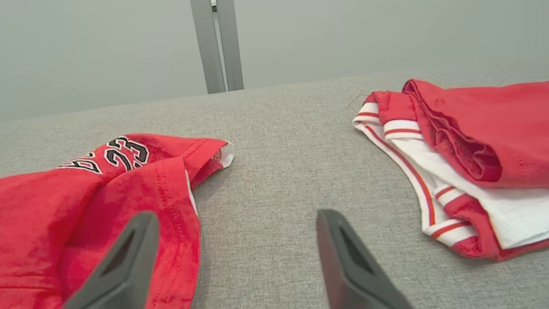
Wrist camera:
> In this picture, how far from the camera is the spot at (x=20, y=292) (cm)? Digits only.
18.5
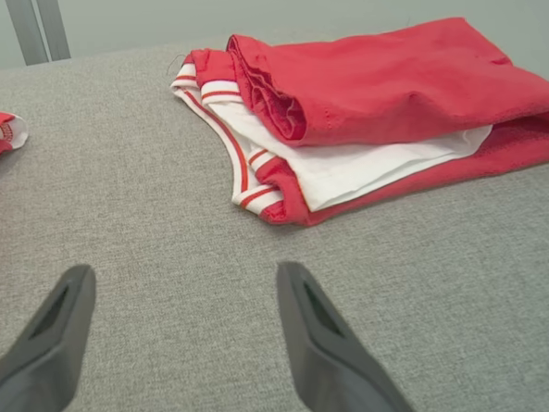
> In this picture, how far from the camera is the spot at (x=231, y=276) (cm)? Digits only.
21.3
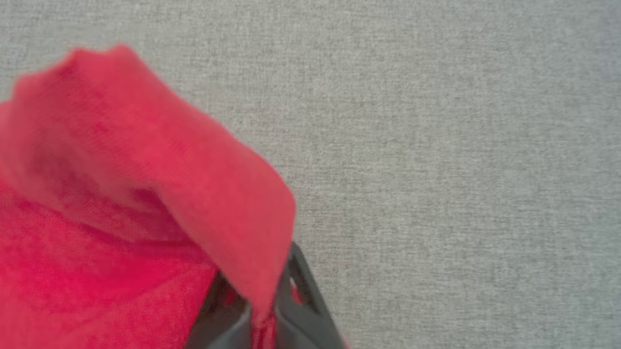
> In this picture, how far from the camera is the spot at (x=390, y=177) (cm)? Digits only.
18.7
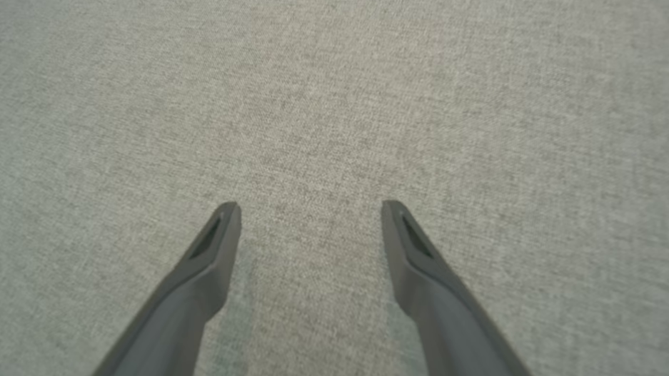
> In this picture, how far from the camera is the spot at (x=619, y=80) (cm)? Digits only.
13.6
